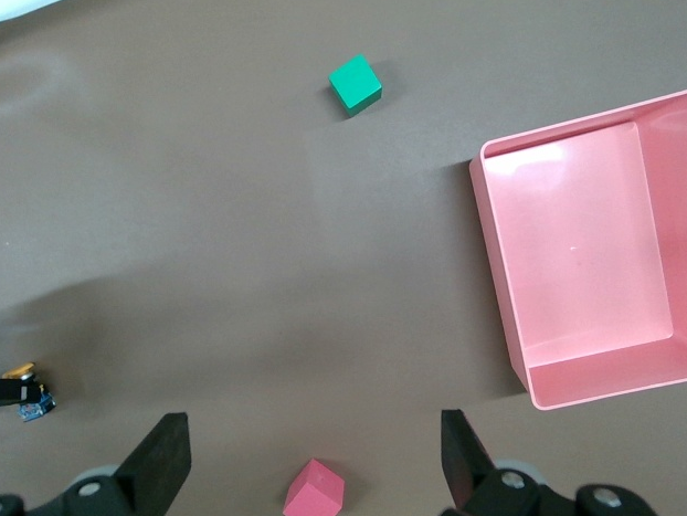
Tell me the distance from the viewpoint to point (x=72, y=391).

64.7 cm

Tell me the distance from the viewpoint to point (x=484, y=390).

60.6 cm

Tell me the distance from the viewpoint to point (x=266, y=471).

64.1 cm

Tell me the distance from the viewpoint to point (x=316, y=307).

60.9 cm

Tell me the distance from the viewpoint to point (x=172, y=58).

58.2 cm

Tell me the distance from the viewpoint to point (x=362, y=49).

56.5 cm

